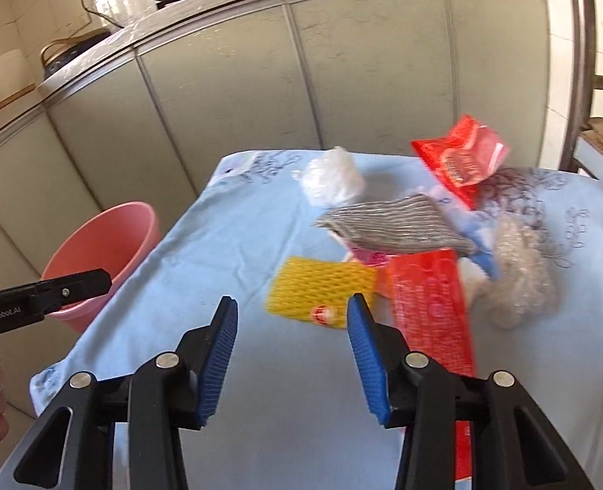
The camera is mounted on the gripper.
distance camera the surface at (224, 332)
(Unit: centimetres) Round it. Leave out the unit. 10
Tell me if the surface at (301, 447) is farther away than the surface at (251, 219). No
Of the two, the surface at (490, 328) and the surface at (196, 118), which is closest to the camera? surface at (490, 328)
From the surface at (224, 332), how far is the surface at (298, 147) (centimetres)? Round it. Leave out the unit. 74
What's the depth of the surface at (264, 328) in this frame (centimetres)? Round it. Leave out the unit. 23
